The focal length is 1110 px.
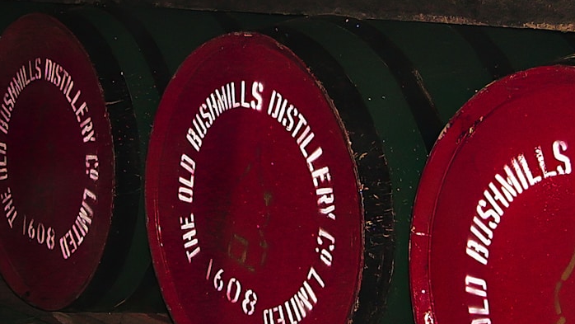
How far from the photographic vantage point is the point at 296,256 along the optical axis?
2.00 metres

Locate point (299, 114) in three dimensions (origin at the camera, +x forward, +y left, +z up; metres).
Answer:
(1.96, -0.02, 0.08)

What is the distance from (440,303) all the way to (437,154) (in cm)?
23

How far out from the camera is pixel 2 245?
9.60ft

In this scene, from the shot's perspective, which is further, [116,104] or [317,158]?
[116,104]

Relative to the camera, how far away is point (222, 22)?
8.68 feet

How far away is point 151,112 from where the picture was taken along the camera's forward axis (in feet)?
8.33

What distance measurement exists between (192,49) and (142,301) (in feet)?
2.09

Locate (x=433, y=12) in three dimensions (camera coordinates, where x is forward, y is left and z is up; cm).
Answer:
(191, -25, 25)

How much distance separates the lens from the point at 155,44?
8.53ft

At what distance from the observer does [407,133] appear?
1868mm

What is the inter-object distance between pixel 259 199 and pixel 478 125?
22.6 inches

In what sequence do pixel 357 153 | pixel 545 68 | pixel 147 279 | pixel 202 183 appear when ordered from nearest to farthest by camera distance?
pixel 545 68, pixel 357 153, pixel 202 183, pixel 147 279

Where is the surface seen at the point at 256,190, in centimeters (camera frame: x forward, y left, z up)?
(208, 6, -5)

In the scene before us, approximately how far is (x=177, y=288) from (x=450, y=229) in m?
0.76

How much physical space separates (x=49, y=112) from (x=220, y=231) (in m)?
0.76

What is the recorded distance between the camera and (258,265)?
81.9 inches

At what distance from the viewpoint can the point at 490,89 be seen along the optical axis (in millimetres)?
1585

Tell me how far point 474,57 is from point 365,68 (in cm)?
22

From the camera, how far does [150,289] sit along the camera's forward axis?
2727 mm

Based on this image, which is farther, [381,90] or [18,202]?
[18,202]

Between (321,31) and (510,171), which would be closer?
(510,171)

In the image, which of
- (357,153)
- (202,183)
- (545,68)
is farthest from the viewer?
(202,183)
